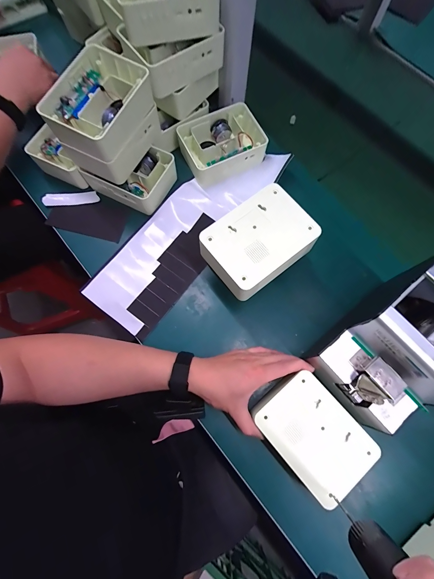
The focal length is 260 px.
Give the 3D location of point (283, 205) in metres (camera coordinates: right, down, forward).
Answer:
(0.093, -0.115, 0.365)

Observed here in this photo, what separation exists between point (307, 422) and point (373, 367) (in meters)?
0.109

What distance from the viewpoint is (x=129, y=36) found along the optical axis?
0.393 meters

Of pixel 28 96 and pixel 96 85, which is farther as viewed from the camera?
pixel 28 96

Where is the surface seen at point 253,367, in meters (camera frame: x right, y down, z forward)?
(0.049, 0.107, 0.345)

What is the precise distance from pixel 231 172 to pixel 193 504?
612 mm

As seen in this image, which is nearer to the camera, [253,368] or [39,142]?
[253,368]

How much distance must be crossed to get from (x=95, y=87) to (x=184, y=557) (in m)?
0.754

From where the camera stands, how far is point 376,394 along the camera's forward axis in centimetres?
30.5

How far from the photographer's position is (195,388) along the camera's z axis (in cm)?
33.8

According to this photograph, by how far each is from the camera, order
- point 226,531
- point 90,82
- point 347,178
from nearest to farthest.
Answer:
point 90,82 → point 226,531 → point 347,178

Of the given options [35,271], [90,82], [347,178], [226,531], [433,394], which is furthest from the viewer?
[35,271]

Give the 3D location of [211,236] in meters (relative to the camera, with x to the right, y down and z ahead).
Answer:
(-0.007, -0.069, 0.347)

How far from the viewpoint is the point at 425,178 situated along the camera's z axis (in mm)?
553

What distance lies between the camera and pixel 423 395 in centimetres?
30.7

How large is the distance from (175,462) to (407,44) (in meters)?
1.066

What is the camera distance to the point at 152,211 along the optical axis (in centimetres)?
48.3

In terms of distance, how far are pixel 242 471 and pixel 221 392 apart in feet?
0.436

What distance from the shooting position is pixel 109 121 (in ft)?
1.224

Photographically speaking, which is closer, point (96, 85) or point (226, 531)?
point (96, 85)

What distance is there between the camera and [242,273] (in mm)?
333

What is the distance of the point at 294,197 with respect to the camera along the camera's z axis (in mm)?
500

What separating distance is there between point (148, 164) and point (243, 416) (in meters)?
0.446
